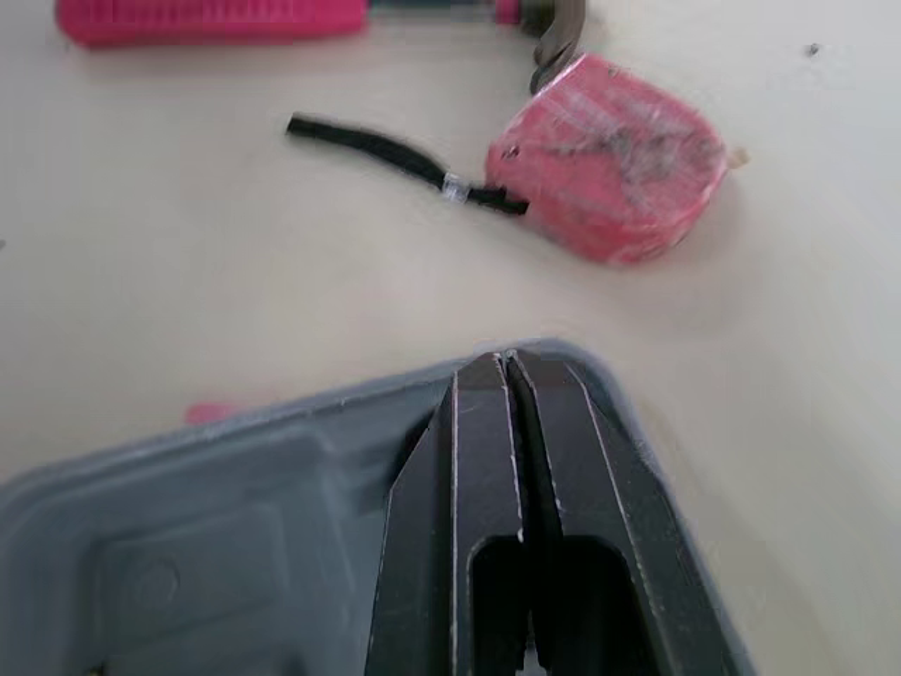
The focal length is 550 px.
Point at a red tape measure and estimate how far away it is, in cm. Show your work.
Pixel: (613, 141)
Opposite edges: (534, 97), (688, 230)
Size in the image = sqrt((688 - 534)^2 + (230 - 97)^2) = 203 px
True size ≈ 5.5 cm
Depth = focal length * true size / size in the image = 550 * 5.5 / 203 = 14.9 cm
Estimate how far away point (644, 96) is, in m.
0.153
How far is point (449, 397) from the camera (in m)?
0.080
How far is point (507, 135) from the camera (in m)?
0.146
